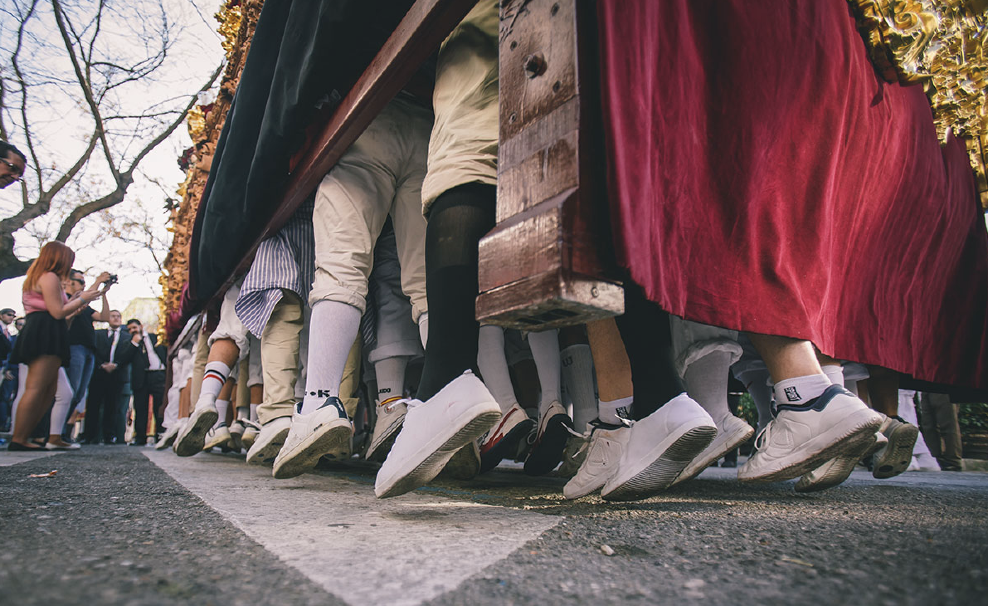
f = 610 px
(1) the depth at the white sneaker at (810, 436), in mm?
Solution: 1104
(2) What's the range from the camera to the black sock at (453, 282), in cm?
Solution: 110.0
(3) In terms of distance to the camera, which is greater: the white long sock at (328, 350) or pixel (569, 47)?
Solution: white long sock at (328, 350)
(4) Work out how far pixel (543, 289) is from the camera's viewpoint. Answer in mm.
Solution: 845
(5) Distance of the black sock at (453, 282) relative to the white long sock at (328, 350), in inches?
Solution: 22.9
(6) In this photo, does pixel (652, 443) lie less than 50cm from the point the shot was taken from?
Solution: nope
